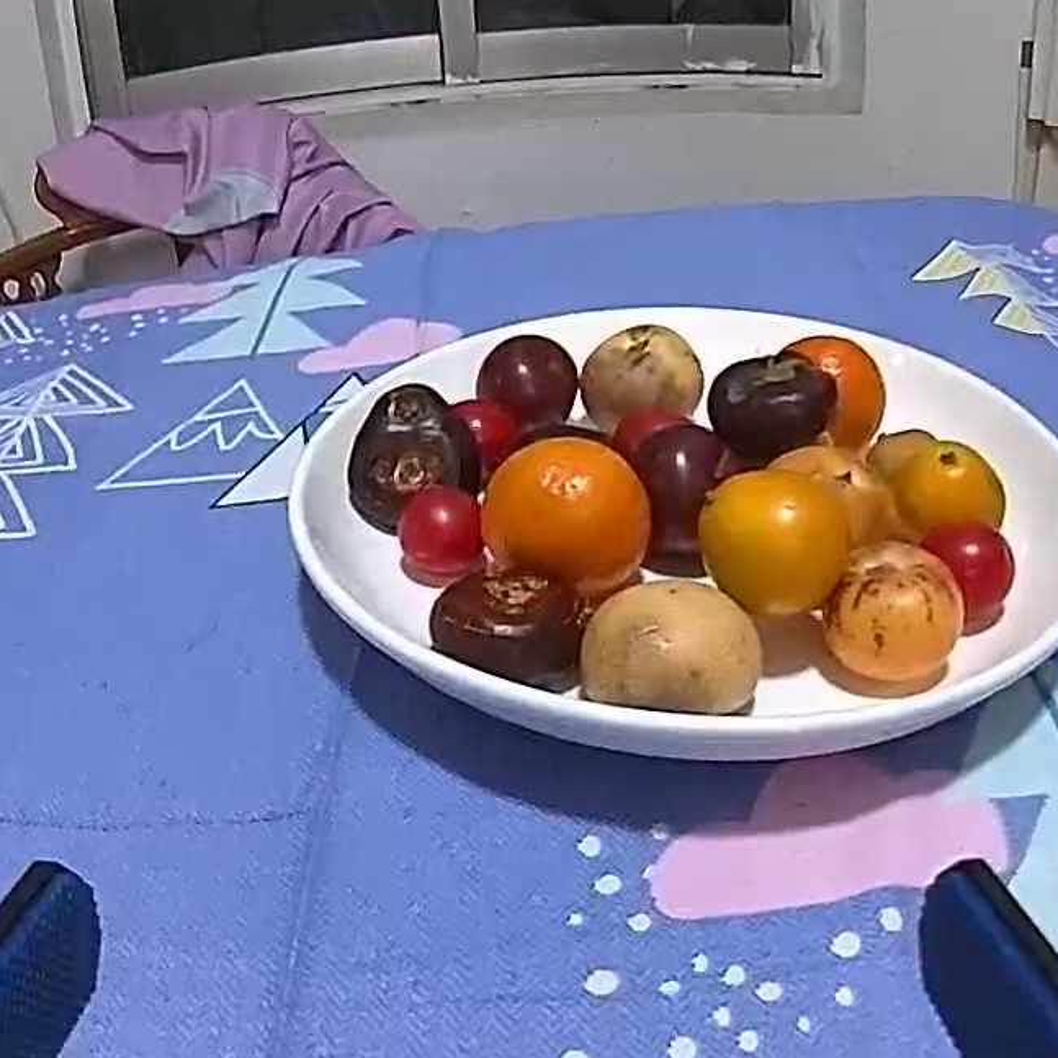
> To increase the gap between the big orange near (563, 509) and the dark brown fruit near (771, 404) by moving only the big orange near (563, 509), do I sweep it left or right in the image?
Left.
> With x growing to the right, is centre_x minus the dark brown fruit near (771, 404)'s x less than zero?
Yes.
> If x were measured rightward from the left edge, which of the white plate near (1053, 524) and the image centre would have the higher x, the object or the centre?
The object.
